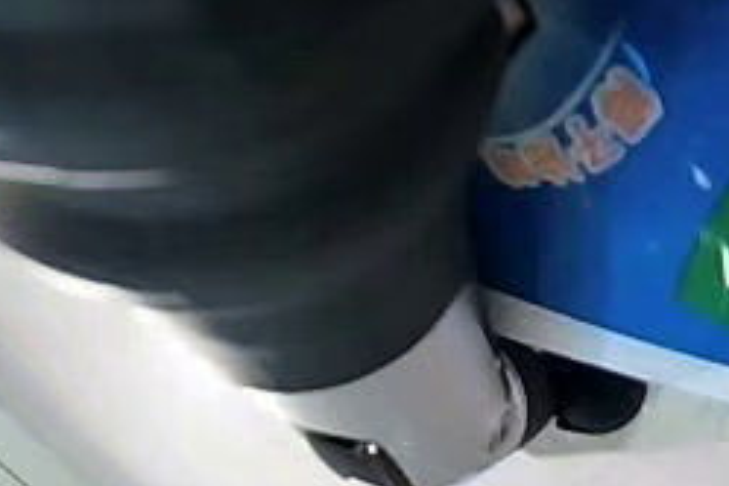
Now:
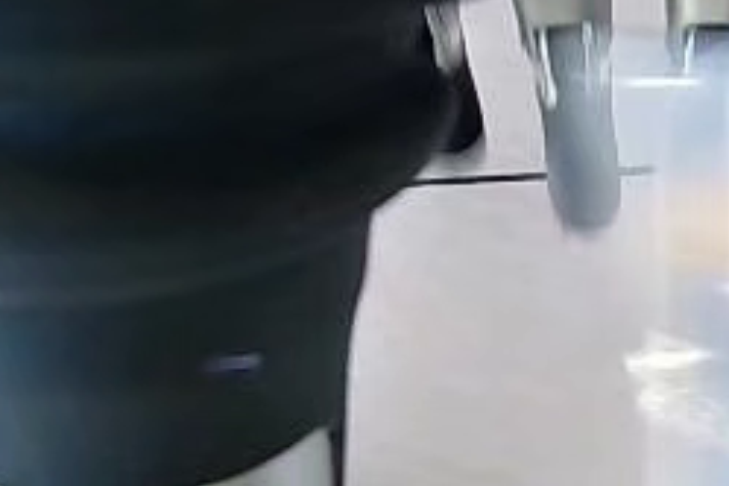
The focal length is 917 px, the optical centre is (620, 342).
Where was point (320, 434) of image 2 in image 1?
on the gripper
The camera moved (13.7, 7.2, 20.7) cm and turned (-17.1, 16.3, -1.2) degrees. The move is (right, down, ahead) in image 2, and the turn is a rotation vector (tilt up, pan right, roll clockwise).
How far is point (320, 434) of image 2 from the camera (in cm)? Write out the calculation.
In image 1: it moves with the camera, so can't triangulate
Depth ≈ 7.4 cm
